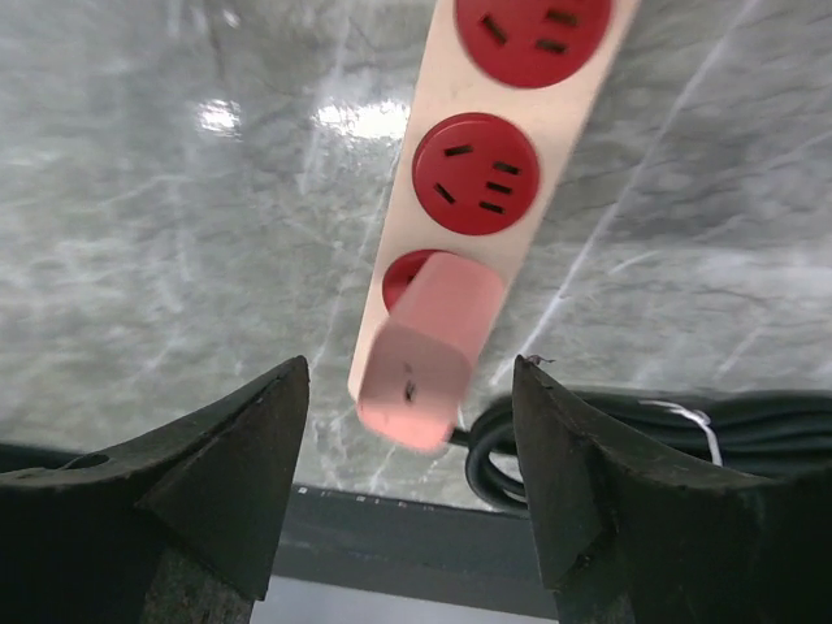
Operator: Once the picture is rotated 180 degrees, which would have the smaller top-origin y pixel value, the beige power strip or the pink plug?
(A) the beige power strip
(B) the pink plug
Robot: B
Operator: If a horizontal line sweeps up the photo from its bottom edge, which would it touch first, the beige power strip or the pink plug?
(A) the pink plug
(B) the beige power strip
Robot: A
